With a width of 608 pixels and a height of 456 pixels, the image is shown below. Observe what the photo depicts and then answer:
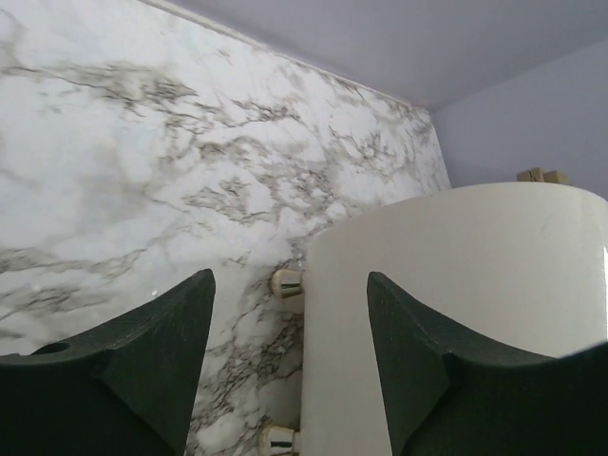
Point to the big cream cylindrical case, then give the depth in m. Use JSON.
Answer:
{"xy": [456, 285], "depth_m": 0.203}

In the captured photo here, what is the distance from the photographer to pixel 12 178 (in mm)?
202

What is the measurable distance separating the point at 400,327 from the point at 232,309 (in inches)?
8.57

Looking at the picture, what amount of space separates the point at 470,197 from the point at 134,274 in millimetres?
214

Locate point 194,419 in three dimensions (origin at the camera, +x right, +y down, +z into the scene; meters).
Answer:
(-0.077, 0.127, 0.251)

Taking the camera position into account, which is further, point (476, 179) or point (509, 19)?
point (476, 179)

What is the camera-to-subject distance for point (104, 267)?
0.23 meters

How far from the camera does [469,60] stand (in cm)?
63.0

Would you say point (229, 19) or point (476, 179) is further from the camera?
point (476, 179)

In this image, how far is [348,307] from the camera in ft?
0.79

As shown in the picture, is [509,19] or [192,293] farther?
[509,19]

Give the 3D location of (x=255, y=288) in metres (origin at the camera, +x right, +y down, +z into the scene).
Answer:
(-0.045, 0.048, 0.320)

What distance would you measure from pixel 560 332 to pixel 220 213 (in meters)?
0.24

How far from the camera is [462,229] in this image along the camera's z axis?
8.26 inches

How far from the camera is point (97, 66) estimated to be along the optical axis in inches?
10.02

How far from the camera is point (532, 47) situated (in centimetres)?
64.2

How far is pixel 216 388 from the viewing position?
0.27 metres

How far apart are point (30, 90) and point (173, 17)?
150 mm
